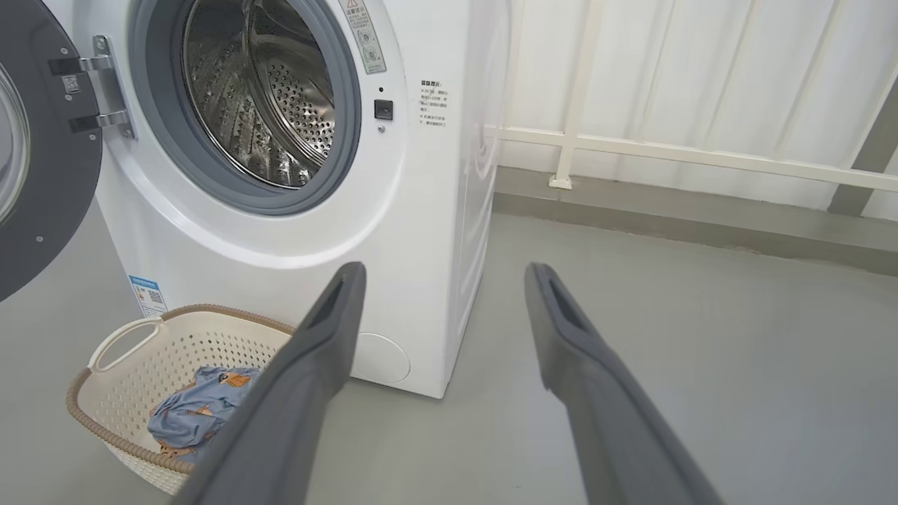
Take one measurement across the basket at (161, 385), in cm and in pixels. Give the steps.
Physical span ~ 24.1 cm
Edges: (112, 452), (220, 306)
Span in pixels = sqrt((220 - 112)**2 + (452 - 306)**2) = 182 px
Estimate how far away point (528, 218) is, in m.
1.255
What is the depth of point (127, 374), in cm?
55.3
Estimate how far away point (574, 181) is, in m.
1.337
